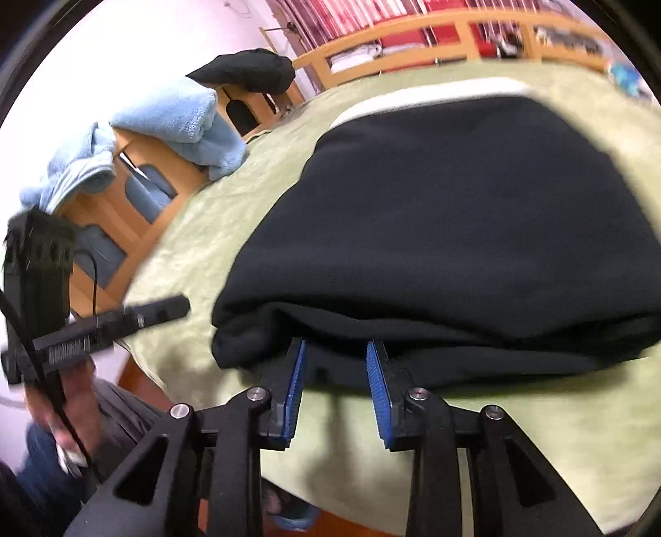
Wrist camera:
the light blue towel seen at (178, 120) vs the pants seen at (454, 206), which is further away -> The light blue towel.
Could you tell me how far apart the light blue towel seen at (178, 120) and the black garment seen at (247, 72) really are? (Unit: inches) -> 14.1 inches.
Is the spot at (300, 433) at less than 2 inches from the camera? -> No.
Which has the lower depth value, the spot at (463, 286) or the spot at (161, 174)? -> The spot at (463, 286).
